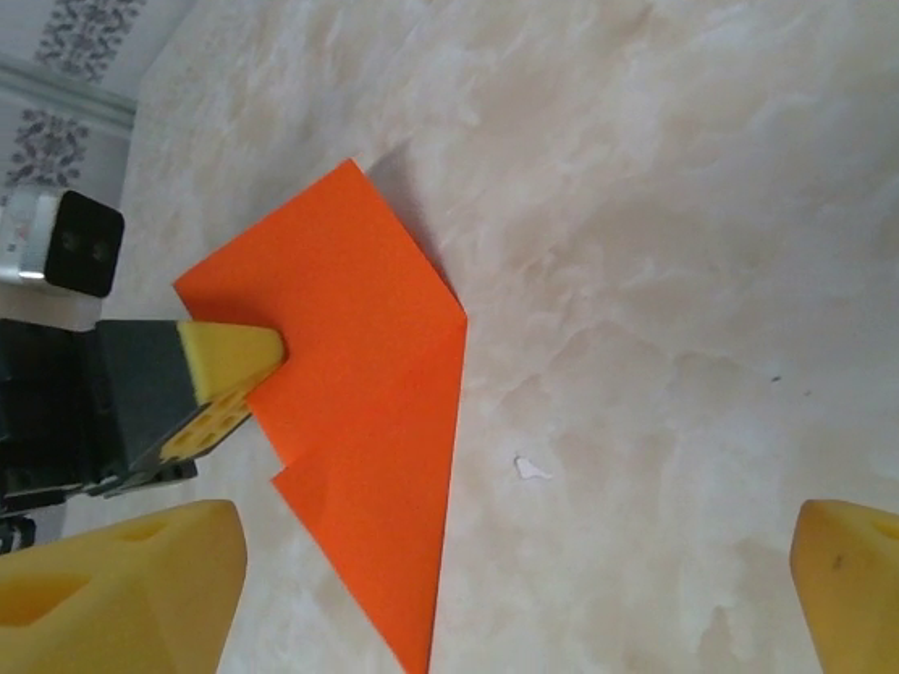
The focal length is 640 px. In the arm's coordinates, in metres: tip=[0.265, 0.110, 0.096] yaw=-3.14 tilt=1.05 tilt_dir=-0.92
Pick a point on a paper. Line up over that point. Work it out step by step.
Paper: pixel (372, 401)
Spot straight below the gripper: (779, 518)
Error right in the picture ≈ -0.151 m
Error up in the picture ≈ 0.041 m
Picture right, in the arm's axes = (cos(yaw), sin(yaw)) = (cos(-3.14), sin(-3.14)) = (-1.000, -0.002)
Picture up, in the arm's axes = (-sin(yaw), cos(yaw)) = (0.002, -1.000)
Move = error right × picture right + error up × picture up = -0.151 × (-1.000, -0.002) + 0.041 × (0.002, -1.000) = (0.151, -0.041) m
Goal = tip + move = (0.265, 0.110) + (0.151, -0.041) = (0.416, 0.069) m
Length of the move = √(0.151² + (-0.041)²) = 0.156 m
Lined up already (within 0.02 m)? 0.156 ≥ 0.02, so no
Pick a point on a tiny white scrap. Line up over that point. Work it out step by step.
Tiny white scrap: pixel (531, 467)
Spot straight below the gripper: (779, 518)
Error right in the picture ≈ -0.081 m
Error up in the picture ≈ 0.014 m
Picture right, in the arm's axes = (cos(yaw), sin(yaw)) = (cos(-3.14), sin(-3.14)) = (-1.000, -0.002)
Picture up, in the arm's axes = (-sin(yaw), cos(yaw)) = (0.002, -1.000)
Move = error right × picture right + error up × picture up = -0.081 × (-1.000, -0.002) + 0.014 × (0.002, -1.000) = (0.081, -0.014) m
Goal = tip + move = (0.265, 0.110) + (0.081, -0.014) = (0.346, 0.096) m
Length of the move = √(0.081² + (-0.014)²) = 0.082 m
Lined up already (within 0.02 m)? 0.082 ≥ 0.02, so no
